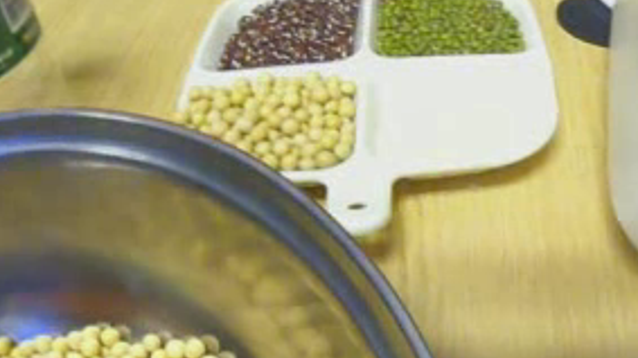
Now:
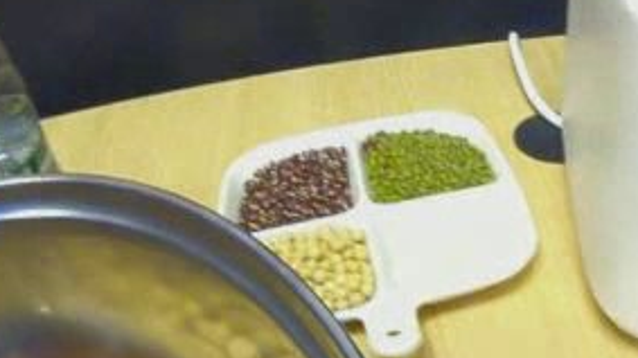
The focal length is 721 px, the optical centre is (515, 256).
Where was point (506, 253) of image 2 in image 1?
[517, 135]
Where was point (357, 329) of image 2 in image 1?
[335, 211]
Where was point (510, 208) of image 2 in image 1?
[534, 85]
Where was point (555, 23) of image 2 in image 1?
out of view
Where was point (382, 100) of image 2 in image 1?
out of view
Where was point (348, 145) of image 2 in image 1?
out of view
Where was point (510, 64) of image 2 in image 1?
out of view
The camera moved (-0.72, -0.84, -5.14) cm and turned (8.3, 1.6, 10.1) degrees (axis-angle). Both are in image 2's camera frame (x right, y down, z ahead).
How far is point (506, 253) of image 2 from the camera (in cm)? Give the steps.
Same point in image 1: (517, 135)
Lens distortion: too large to triangulate
Depth: about 30.3 cm
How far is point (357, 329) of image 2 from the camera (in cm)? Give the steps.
Same point in image 1: (335, 211)
Lens distortion: too large to triangulate
Depth: about 27.9 cm
